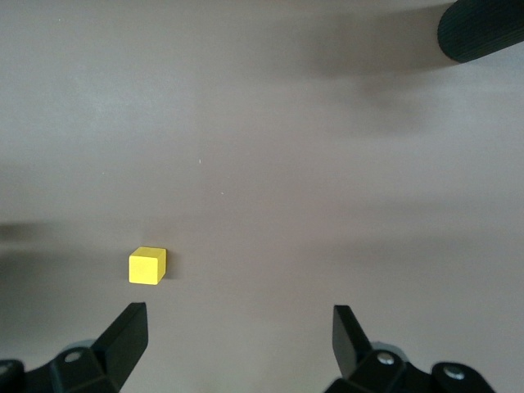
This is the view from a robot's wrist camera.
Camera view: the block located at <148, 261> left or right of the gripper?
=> left
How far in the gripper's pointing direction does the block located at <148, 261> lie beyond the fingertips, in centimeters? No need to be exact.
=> 36 cm
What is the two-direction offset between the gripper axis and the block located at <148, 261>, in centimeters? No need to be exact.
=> left: 18 cm, down: 9 cm
